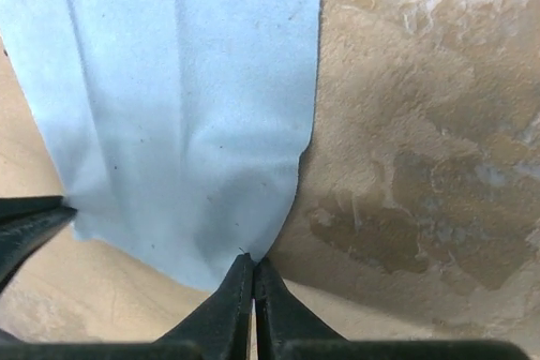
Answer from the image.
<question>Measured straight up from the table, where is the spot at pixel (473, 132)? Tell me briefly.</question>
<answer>The spot at pixel (473, 132) is 0.0 cm above the table.</answer>
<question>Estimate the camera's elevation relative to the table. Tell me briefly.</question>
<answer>The lens's height over the table is 10.1 cm.</answer>
